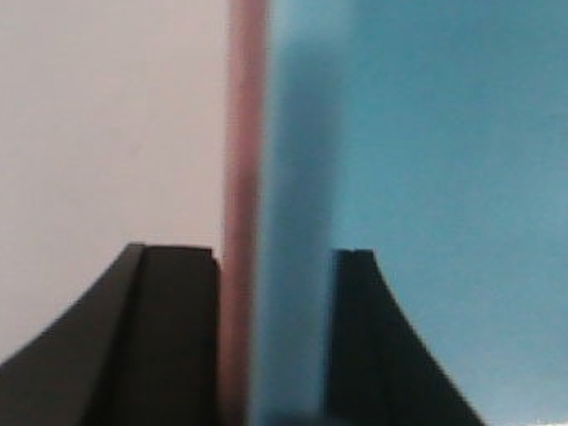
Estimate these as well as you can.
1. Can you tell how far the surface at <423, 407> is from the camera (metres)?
0.08
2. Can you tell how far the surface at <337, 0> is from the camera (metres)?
0.16
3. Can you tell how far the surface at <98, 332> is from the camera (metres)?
0.09
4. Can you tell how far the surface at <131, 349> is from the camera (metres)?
0.09
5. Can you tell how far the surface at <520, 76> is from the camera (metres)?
0.17
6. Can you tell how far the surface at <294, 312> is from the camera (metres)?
0.08
